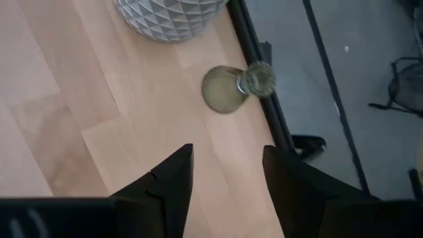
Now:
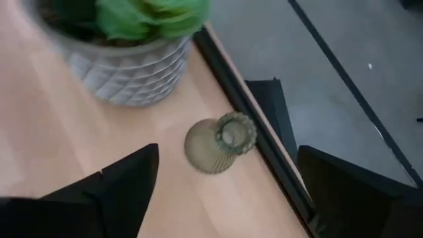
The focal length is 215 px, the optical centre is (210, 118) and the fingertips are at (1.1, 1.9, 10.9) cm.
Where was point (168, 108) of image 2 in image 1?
[191, 49]
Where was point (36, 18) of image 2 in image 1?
out of view
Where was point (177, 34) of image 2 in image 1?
out of view
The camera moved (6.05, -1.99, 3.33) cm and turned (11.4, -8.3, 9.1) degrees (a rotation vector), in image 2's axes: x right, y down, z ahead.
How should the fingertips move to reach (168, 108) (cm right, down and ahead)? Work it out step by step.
In image 1: (191, 49)
Lens distortion: small
With the camera's turn undone = (191, 49) rotated by (-11.4, 8.3, -9.1) degrees = (215, 95)
Shift in x = 215 − 168 = 47 px
Pixels from centre = 215 − 210 = 5 px
Depth = (focal length × move right − pixels from centre × move ahead) / shift = (215 × 6.05 − 5 × 3.33) / 47 = (1300.75 − 16.65) / 47 = 1284.1 / 47 = 27.3 cm
Right of the camera = (x − centre x) × depth / focal length = (168 − 210) × 27.3 / 215 = -5.3 cm
Down from the camera = (y − centre y) × depth / focal length = (108 − 118) × 27.3 / 215 = -1.3 cm
From the fingertips = (right, down, depth) − fingertips = (-5.3, -1.3, 27.3) − (1.1, 1.9, 10.9) = (-6.4, -3.2, 16.4) cm
Between the fingers? no
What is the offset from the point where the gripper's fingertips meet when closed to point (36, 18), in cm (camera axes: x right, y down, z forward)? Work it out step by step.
In image 1: out of view, so can't triangulate
Estimated depth ≈ 13.9 cm
Right of the camera ≈ -11.4 cm
Down from the camera ≈ -6.5 cm
From the fingertips = (right, down, depth) − fingertips = (-11.4, -6.5, 13.9) − (1.1, 1.9, 10.9) = (-12.5, -8.4, 3.0) cm
Between the fingers? no
